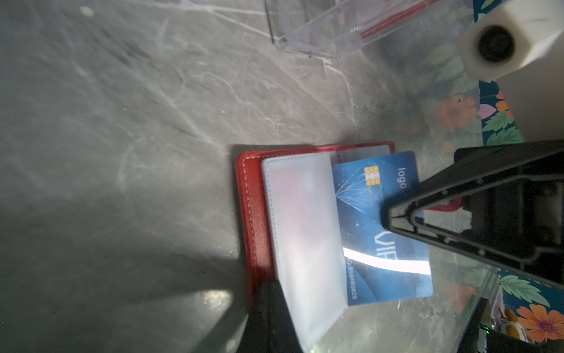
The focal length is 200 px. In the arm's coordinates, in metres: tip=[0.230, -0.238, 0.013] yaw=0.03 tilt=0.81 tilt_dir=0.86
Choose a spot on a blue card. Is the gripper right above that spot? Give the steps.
Blue card: at (354, 189)
Going straight down, the gripper lands at: (258, 283)
Gap right in the picture ≈ 0.059 m
Gap up in the picture ≈ 0.046 m
Picture right, in the arm's axes = (cos(yaw), sin(yaw)) = (cos(0.03), sin(0.03)) = (1.000, 0.030)
Picture up, in the arm's axes = (-sin(yaw), cos(yaw)) = (-0.030, 1.000)
Move = gap right × picture right + gap up × picture up = 0.059 × (1.000, 0.030) + 0.046 × (-0.030, 1.000) = (0.058, 0.048) m
New position = tip + move = (0.230, -0.238) + (0.058, 0.048) = (0.288, -0.190) m
Length of the move = √(0.058² + 0.048²) = 0.075 m
Lined up (within 0.02 m)? 0.075 ≥ 0.02, so no
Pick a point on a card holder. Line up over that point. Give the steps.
Card holder: at (253, 214)
Going straight down, the gripper lands at: (258, 283)
Gap right in the picture ≈ -0.007 m
Gap up in the picture ≈ 0.034 m
Picture right, in the arm's axes = (cos(yaw), sin(yaw)) = (cos(0.03), sin(0.03)) = (1.000, 0.030)
Picture up, in the arm's axes = (-sin(yaw), cos(yaw)) = (-0.030, 1.000)
Move = gap right × picture right + gap up × picture up = -0.007 × (1.000, 0.030) + 0.034 × (-0.030, 1.000) = (-0.008, 0.034) m
New position = tip + move = (0.230, -0.238) + (-0.008, 0.034) = (0.222, -0.204) m
Length of the move = √((-0.008)² + 0.034²) = 0.035 m
Already lined up (within 0.02 m)? 0.035 ≥ 0.02, so no
